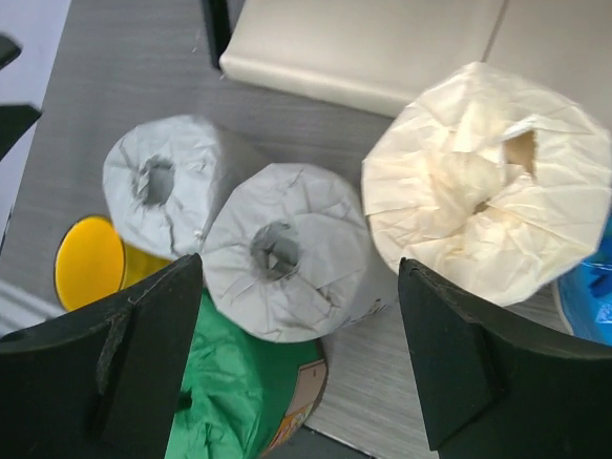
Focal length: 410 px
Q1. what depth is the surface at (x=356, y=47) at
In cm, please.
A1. 32.4 centimeters

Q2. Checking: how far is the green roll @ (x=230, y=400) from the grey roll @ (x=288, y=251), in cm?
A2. 8.9 centimeters

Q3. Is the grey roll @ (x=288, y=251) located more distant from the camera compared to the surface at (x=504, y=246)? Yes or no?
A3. yes

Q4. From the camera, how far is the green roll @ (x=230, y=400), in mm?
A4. 230 millimeters

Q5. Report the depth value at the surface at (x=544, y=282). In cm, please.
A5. 17.9 centimeters

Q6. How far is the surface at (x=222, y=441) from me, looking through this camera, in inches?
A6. 9.0 inches

